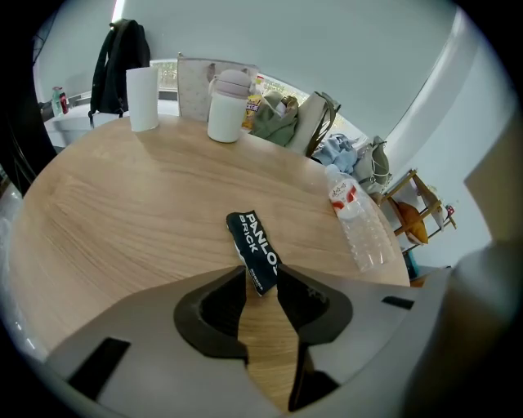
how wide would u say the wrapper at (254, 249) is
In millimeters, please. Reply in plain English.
The breadth of the wrapper at (254, 249) is about 34mm.
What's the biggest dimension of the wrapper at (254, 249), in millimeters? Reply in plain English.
At its longest, the wrapper at (254, 249) measures roughly 88mm.
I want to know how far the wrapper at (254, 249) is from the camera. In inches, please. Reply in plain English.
The camera sees the wrapper at (254, 249) at a depth of 5in.
